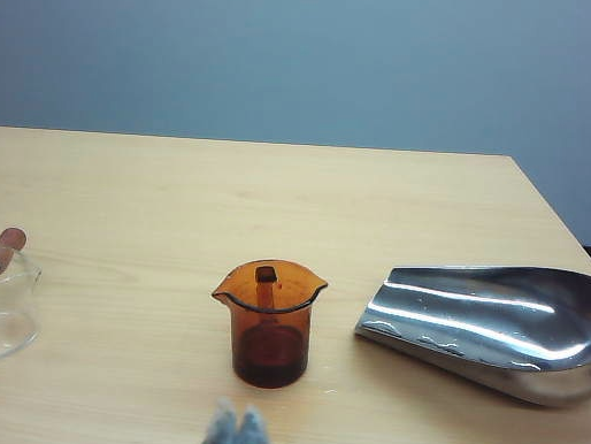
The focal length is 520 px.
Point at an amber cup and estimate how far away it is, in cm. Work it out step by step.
Location: (270, 295)
Edges: (246, 381), (276, 260)
Apparent size = √((276 - 246)² + (381 - 260)²) = 125 px
Physical size ≈ 7.8 cm
Distance from the camera = focal length × physical size / apparent size = 520 × 7.8 / 125 = 32.4 cm
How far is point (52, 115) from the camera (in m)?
1.907
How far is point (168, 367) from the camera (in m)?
0.340
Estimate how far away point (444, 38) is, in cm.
168.2
